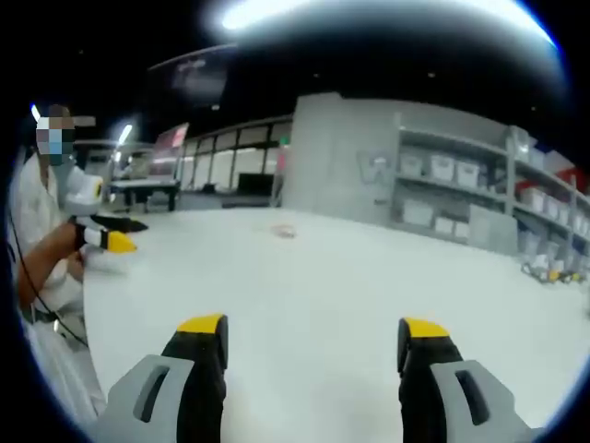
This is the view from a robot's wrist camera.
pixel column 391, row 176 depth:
2.5 meters
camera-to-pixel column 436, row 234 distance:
2.0 meters
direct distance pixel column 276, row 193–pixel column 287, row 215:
2.0 meters
